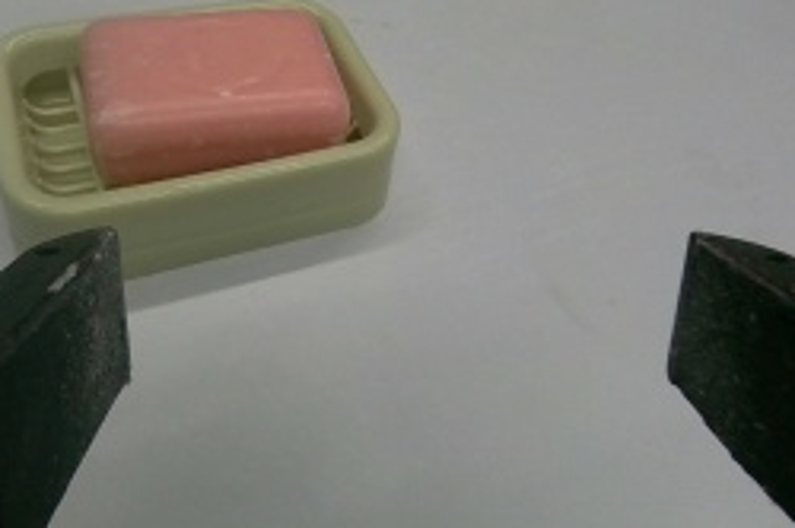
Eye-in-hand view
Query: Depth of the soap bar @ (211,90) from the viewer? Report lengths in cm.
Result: 20.0 cm
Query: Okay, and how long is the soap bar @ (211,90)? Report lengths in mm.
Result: 75 mm
